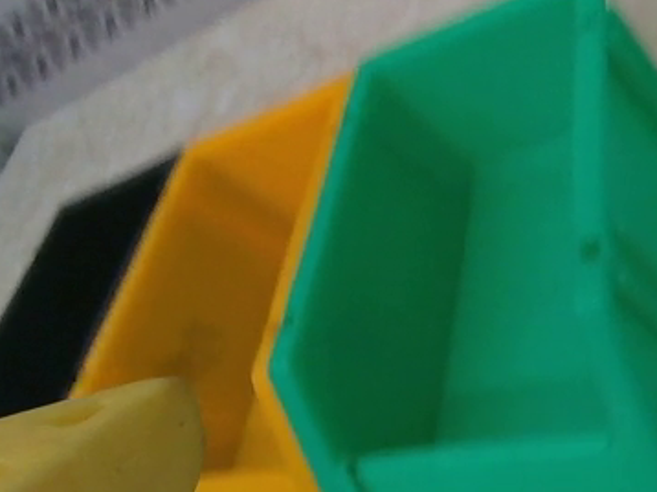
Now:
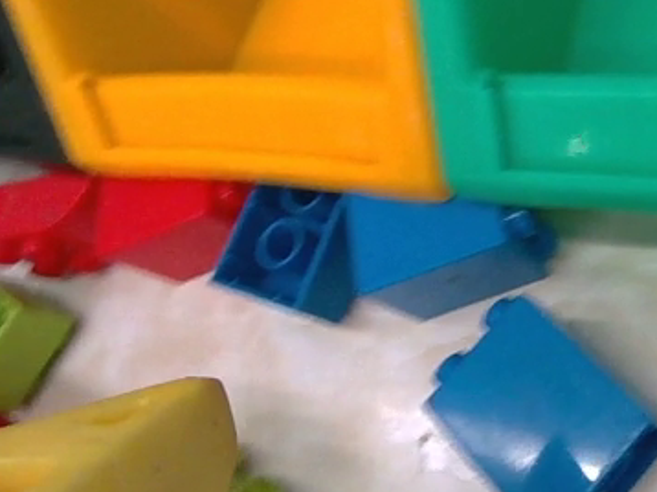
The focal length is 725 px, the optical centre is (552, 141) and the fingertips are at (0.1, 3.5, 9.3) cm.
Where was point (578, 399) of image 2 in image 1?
out of view
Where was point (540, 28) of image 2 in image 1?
[404, 400]
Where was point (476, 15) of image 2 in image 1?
[331, 427]
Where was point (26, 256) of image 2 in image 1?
out of view
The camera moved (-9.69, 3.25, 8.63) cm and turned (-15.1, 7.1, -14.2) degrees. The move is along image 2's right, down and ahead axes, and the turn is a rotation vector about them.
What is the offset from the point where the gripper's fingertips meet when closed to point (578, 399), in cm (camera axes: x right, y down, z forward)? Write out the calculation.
Match in image 1: out of view, so can't triangulate
Depth ~ 14.2 cm
Right of the camera = (x - centre x) * depth / focal length = (578 - 552) * 14.2 / 725 = 0.5 cm
Down from the camera = (y - centre y) * depth / focal length = (399 - 141) * 14.2 / 725 = 5.1 cm
Offset = (right, down, depth) - fingertips = (0.5, 5.1, 14.2) - (0.1, 3.5, 9.3) = (0.4, 1.6, 4.9) cm
If I closed now, would that point be between the fingertips? no
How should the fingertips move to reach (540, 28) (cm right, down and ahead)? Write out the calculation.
Match in image 1: (404, 400)
Lens distortion: small
Without the rotation = (404, 400) rotated by (15.1, -7.1, 14.2) degrees = (282, 152)
Parallax in x = 282 - 540 = -258 px
Pixels from centre = 282 - 552 = -270 px
Depth = (focal length * move right - pixels from centre * move ahead) / parallax = (725 * (-9.69) - (-270) * 8.63) / (-258) = (-7025.25 - (-2330.1)) / (-258) = -4695.15 / (-258) = 18.2 cm
Right of the camera = (x - centre x) * depth / focal length = (540 - 552) * 18.2 / 725 = -0.3 cm
Down from the camera = (y - centre y) * depth / focal length = (28 - 141) * 18.2 / 725 = -2.8 cm
Offset = (right, down, depth) - fingertips = (-0.3, -2.8, 18.2) - (0.1, 3.5, 9.3) = (-0.4, -6.3, 8.9) cm
If I closed now, would that point be between the fingertips? no
